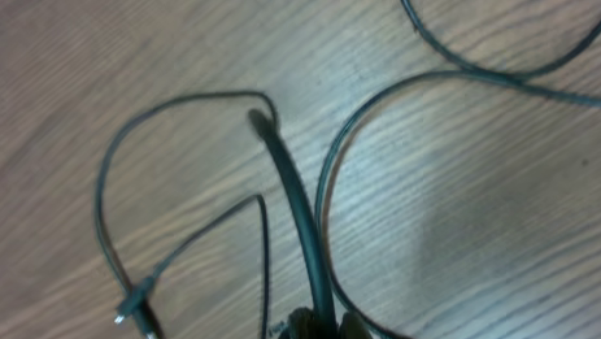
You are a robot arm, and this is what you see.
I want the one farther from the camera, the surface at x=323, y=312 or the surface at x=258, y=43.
Farther: the surface at x=258, y=43
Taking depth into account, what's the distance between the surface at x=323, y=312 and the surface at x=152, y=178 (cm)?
Estimated: 27.7 cm.
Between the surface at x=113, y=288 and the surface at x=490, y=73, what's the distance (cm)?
Around 32.9 cm.
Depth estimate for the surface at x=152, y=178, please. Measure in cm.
It's roughly 33.8 cm from the lens.
